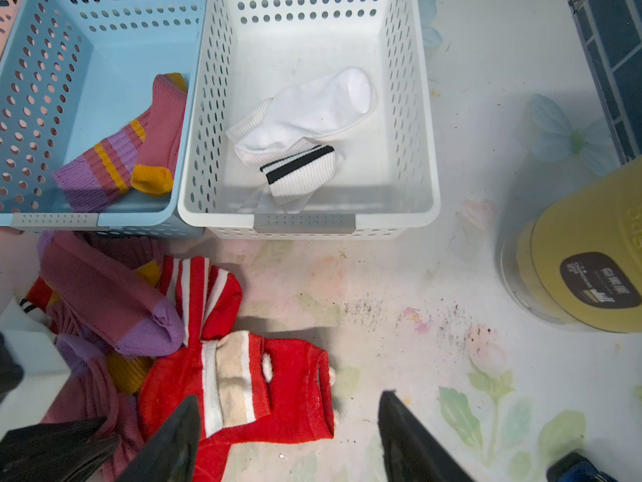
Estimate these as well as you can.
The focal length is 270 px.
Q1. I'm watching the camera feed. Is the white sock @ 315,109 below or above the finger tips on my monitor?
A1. above

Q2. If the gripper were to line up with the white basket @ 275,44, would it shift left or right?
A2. left

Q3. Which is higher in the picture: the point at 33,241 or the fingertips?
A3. the point at 33,241

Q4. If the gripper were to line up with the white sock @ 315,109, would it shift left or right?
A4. right

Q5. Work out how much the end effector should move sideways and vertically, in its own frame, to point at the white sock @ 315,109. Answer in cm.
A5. 3.7 centimeters to the right and 8.3 centimeters up

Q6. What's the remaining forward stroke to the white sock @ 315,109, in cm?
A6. around 30.2 centimeters

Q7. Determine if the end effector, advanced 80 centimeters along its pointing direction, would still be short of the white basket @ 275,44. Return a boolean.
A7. false

